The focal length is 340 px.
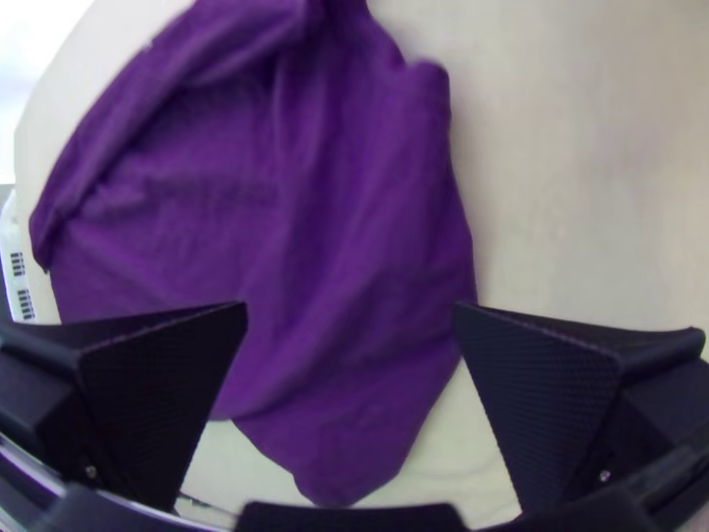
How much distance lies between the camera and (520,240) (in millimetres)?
173

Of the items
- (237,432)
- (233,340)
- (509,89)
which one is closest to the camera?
(233,340)

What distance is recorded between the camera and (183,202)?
24.5 cm

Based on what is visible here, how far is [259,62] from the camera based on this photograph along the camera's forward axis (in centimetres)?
19.1

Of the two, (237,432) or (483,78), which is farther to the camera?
(237,432)

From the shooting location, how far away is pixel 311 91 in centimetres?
19.0

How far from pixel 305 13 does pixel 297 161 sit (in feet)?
0.32

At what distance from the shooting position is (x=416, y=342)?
18.8cm

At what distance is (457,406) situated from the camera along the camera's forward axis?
0.21 m

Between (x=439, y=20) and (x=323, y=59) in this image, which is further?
(x=323, y=59)

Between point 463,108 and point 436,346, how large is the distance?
0.450 feet

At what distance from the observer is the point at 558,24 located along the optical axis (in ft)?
0.43

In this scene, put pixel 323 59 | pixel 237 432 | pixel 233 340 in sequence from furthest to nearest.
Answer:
pixel 237 432, pixel 323 59, pixel 233 340

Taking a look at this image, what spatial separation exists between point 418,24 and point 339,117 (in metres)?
0.08

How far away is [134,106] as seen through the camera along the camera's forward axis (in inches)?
8.57

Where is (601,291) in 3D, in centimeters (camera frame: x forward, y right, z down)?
(16.2, 14.5, 2.0)

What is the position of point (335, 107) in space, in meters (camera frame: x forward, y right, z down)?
(0.188, -0.012, -0.095)

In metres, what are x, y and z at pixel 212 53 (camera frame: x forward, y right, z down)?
(0.187, -0.101, -0.145)

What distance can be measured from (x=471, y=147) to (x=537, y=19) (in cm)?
9.4

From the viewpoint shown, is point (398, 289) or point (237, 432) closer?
point (398, 289)

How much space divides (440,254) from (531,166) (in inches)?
2.83

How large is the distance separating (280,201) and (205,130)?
0.09 metres

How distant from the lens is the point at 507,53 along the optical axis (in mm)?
149
